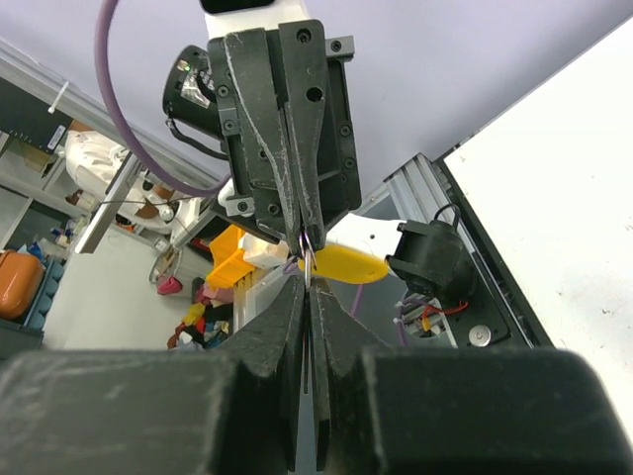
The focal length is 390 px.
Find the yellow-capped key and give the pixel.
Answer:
(341, 264)

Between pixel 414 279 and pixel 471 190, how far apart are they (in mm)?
245

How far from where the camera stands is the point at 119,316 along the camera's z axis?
240.1cm

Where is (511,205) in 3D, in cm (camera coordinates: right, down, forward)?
(29.0, -4.5, 56.8)

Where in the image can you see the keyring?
(309, 244)

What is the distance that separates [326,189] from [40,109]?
720mm

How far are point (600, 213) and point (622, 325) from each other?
5.54 inches

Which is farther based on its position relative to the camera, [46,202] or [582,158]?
[46,202]

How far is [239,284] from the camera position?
1032 mm

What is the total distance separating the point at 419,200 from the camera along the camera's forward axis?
0.71 metres

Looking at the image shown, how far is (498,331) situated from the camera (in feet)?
1.62

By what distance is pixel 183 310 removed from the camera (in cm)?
277.8

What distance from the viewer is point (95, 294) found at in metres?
2.38

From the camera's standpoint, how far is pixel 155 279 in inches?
107.69

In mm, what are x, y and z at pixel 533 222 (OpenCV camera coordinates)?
(302, -19, 533)

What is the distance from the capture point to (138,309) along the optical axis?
2535 millimetres

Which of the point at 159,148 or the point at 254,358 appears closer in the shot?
the point at 254,358

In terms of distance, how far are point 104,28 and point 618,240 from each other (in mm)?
542

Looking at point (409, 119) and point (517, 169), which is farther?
point (409, 119)
